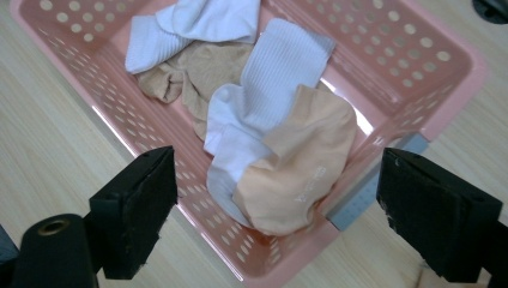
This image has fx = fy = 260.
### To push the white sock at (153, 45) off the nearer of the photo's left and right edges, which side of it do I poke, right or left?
Right

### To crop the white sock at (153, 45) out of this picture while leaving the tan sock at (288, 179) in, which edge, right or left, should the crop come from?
Left

